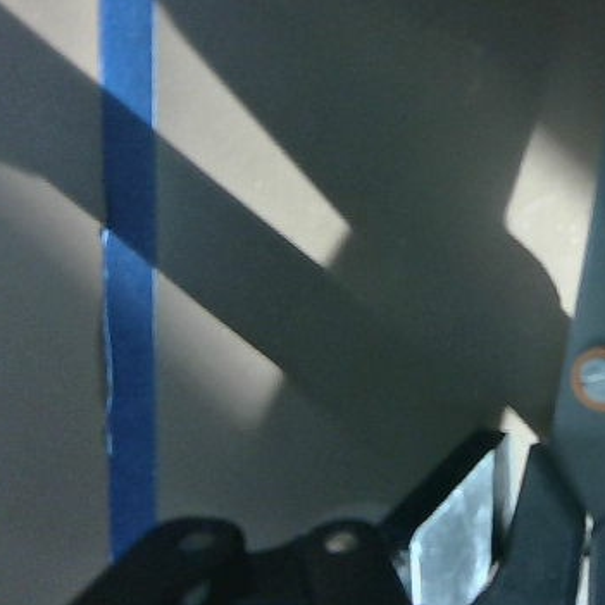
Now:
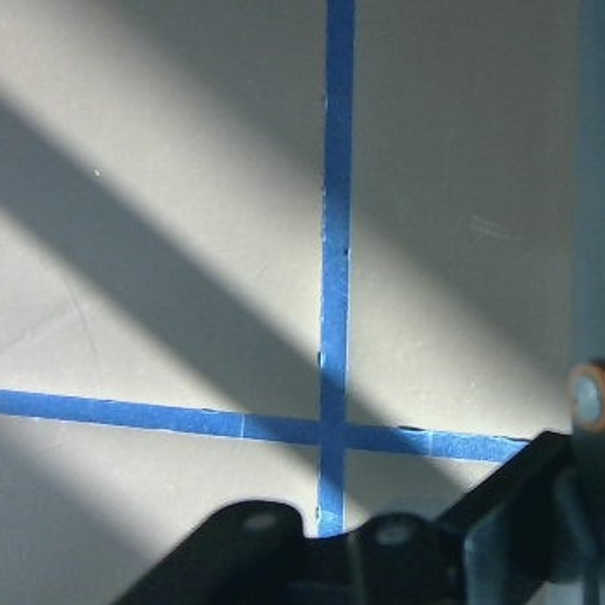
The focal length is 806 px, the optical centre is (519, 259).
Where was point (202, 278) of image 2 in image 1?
out of view
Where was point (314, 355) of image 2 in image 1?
out of view
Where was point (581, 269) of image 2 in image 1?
moved
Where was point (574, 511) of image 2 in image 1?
moved
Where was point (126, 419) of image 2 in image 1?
out of view
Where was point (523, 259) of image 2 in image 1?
out of view
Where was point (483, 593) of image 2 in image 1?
on the gripper
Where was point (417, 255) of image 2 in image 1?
out of view
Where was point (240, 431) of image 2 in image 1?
out of view
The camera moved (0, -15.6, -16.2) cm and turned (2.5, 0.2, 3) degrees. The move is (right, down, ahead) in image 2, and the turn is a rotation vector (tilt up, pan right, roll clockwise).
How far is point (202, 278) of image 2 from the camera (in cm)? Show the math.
Same point in image 1: out of view, so can't triangulate
Depth by eye ≈ 29.1 cm
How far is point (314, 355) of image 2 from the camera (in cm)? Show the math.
Same point in image 1: out of view, so can't triangulate
Depth by eye ≈ 29.1 cm
